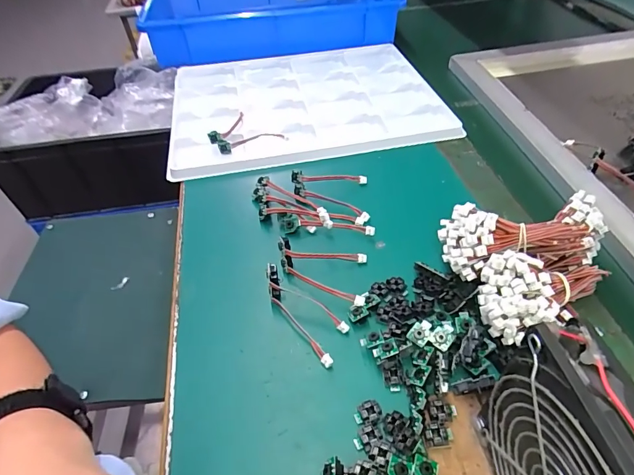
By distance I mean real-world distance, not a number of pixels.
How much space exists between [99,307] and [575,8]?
1.115m

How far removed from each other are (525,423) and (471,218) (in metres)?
0.175

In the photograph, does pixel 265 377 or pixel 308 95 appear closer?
pixel 265 377

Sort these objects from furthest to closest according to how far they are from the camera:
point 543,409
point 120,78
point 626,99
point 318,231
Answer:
point 120,78 > point 626,99 > point 318,231 > point 543,409

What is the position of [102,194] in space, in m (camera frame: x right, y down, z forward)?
(-0.539, -0.108, 1.042)

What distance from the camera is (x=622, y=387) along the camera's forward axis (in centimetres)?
16.5

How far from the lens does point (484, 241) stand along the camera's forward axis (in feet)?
1.052

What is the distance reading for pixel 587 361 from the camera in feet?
0.590

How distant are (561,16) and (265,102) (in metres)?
0.710

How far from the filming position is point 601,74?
25.59 inches

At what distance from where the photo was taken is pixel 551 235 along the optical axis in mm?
317

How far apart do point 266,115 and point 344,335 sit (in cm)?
37.2

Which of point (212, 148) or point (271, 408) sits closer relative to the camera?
point (271, 408)

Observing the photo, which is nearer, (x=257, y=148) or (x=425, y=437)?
(x=425, y=437)

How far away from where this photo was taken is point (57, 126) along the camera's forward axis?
3.358 feet

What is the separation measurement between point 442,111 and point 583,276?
1.029 feet

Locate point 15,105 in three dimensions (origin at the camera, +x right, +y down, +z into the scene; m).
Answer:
(-0.709, -0.312, 0.978)

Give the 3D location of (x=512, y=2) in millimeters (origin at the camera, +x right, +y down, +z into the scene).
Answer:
(452, -544, 945)

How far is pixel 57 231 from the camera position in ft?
2.791

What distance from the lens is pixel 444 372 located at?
0.285 meters

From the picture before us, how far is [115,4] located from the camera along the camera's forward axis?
178.3 cm

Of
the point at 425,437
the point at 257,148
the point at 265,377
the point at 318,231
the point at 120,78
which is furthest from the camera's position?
the point at 120,78

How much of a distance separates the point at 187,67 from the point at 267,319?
0.508 m
